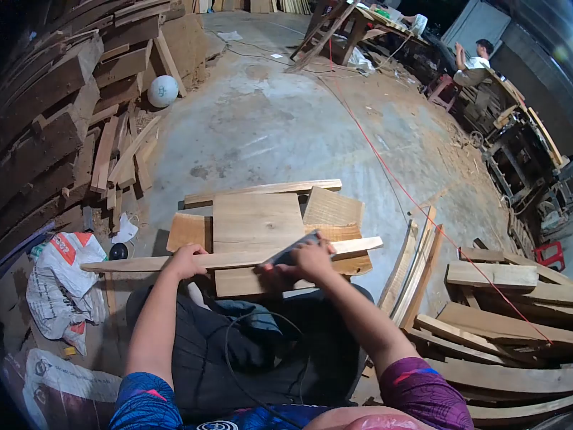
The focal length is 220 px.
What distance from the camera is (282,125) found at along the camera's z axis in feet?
3.66

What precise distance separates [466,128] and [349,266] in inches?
113.99

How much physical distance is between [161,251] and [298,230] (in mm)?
509

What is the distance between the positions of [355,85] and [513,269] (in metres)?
1.74

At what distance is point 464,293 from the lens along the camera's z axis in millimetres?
807

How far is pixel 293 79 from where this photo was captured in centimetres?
138.7

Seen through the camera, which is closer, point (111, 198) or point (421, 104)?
point (111, 198)

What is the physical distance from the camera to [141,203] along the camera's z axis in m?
0.75

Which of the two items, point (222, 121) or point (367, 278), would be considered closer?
point (367, 278)

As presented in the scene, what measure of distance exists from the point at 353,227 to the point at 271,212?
31.7 cm

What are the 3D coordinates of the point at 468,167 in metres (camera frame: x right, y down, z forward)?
(1.610, -0.442, 1.451)

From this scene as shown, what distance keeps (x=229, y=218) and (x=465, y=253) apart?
128.8cm

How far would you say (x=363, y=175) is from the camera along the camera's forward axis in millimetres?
1072

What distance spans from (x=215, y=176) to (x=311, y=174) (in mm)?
427

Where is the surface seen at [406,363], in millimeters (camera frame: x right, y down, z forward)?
(197, 254, 271)

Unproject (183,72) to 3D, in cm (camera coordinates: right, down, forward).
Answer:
(-62.5, -82.5, 99.3)

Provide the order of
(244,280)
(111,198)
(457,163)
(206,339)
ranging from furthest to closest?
(457,163)
(111,198)
(244,280)
(206,339)

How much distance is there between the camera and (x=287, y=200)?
2.431ft

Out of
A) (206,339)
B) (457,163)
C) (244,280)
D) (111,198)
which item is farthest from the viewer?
(457,163)

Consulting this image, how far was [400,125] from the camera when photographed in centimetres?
139.6

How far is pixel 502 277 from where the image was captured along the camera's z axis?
0.66 metres

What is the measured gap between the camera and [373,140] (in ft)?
3.98

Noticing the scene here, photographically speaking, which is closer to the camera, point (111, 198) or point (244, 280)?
point (244, 280)
